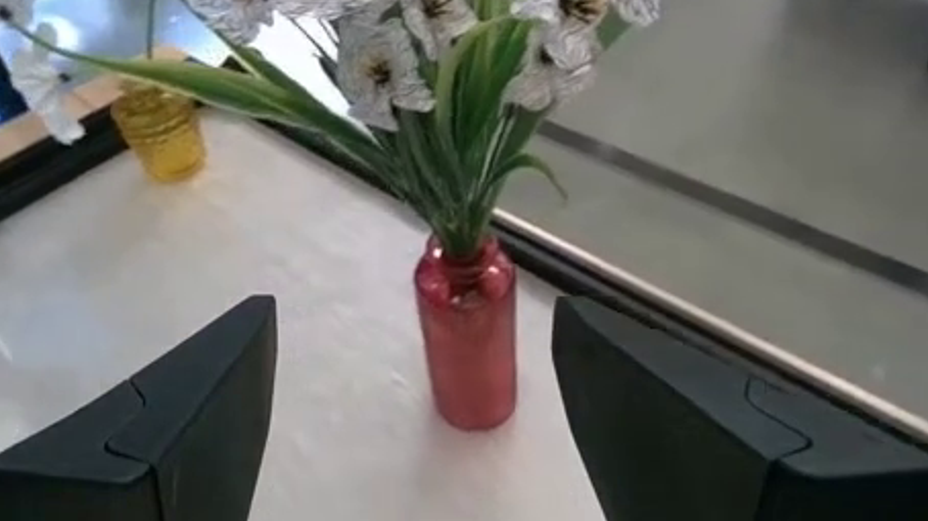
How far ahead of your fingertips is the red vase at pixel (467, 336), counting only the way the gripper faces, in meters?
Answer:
Approx. 0.202 meters
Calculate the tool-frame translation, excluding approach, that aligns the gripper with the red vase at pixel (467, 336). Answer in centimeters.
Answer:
Right 3.9 centimeters; down 12.3 centimeters
